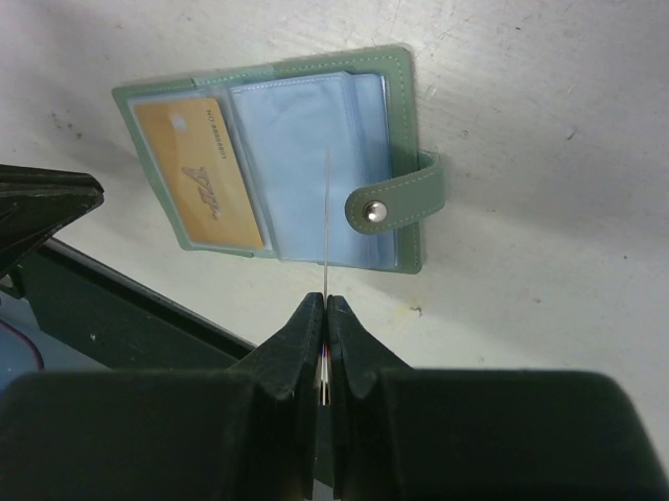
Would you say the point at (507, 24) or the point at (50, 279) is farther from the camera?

The point at (50, 279)

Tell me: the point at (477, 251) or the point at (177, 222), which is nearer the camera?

The point at (477, 251)

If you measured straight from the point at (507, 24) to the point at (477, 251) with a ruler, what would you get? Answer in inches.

About 3.7 inches

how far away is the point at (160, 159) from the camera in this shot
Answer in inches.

About 8.9 inches

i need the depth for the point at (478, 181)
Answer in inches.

About 6.8 inches

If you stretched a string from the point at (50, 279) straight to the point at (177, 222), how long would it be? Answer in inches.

About 8.0 inches

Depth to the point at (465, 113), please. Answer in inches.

About 6.3 inches

